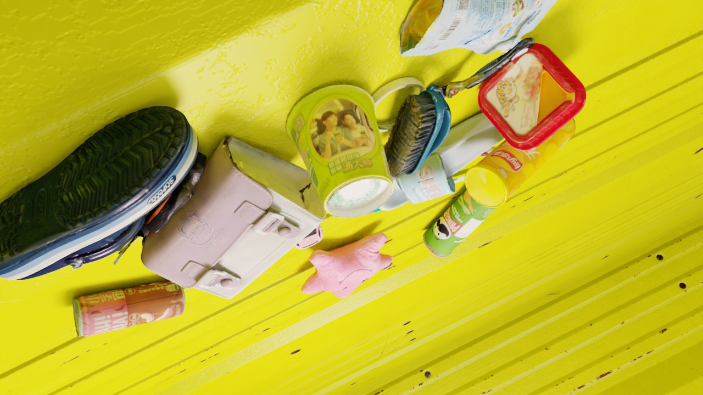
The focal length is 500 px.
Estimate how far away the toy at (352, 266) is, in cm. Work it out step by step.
Edge pixels: (303, 284), (393, 258)
Actual size parallel to the image plane ≈ 18.0 cm
Apparent size = √((393 - 303)² + (284 - 258)²) = 94 px
Distance from the camera = focal length × actual size / apparent size = 500 × 18.0 / 94 = 95.7 cm
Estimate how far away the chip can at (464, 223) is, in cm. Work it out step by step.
Edge pixels: (478, 201), (429, 251)
Actual size parallel to the image plane ≈ 13.7 cm
Apparent size = √((478 - 429)² + (251 - 201)²) = 70 px
Distance from the camera = focal length × actual size / apparent size = 500 × 13.7 / 70 = 97.9 cm
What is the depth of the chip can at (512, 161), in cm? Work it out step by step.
Edge pixels: (472, 198), (572, 120)
Actual size parallel to the image plane ≈ 19.8 cm
Apparent size = √((572 - 472)² + (198 - 120)²) = 127 px
Distance from the camera = focal length × actual size / apparent size = 500 × 19.8 / 127 = 78.0 cm
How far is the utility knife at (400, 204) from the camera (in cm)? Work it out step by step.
Edge pixels: (371, 212), (463, 180)
Actual size parallel to the image plane ≈ 17.0 cm
Apparent size = √((463 - 371)² + (212 - 180)²) = 97 px
Distance from the camera = focal length × actual size / apparent size = 500 × 17.0 / 97 = 87.6 cm
